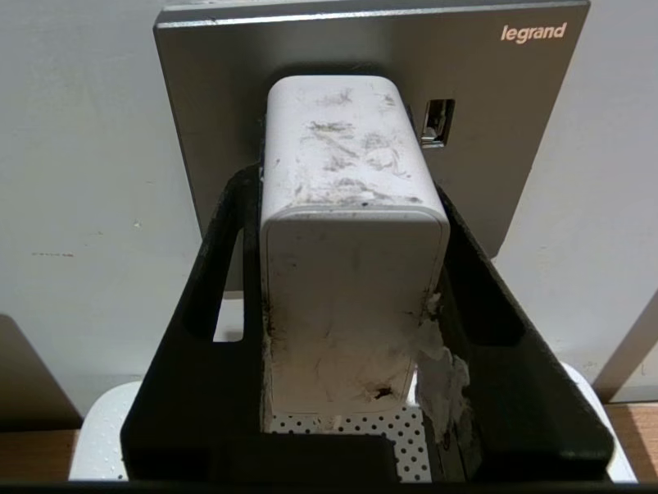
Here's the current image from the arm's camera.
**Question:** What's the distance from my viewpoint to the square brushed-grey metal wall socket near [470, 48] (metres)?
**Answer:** 0.11

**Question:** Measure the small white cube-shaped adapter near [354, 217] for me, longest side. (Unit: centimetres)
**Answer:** 8

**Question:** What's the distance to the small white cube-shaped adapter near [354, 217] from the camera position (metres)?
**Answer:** 0.09

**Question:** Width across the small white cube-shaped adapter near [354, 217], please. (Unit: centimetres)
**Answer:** 3

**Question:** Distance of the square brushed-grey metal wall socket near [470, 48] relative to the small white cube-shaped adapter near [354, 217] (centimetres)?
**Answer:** 5

